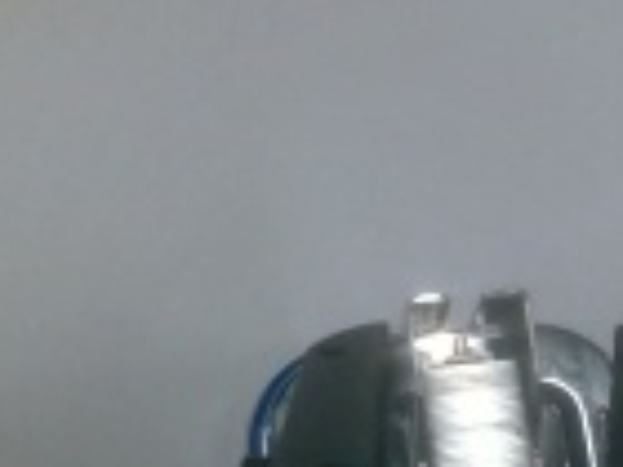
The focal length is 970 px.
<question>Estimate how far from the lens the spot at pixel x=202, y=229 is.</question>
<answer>164 millimeters from the camera.</answer>
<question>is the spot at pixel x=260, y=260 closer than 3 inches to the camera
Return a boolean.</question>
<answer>False</answer>
